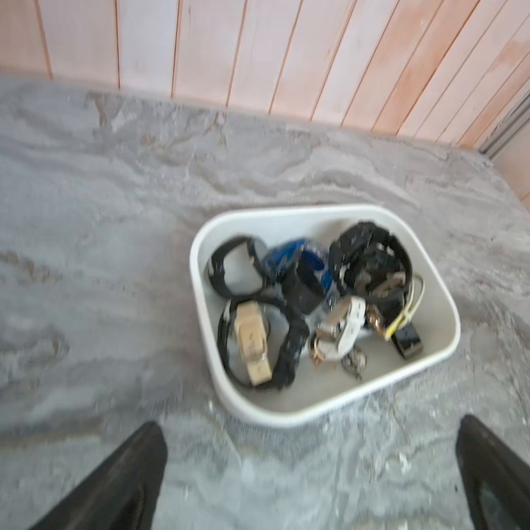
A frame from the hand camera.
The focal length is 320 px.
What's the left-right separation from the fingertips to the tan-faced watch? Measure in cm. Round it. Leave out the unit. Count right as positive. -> -4
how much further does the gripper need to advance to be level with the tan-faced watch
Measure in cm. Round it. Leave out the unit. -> 11
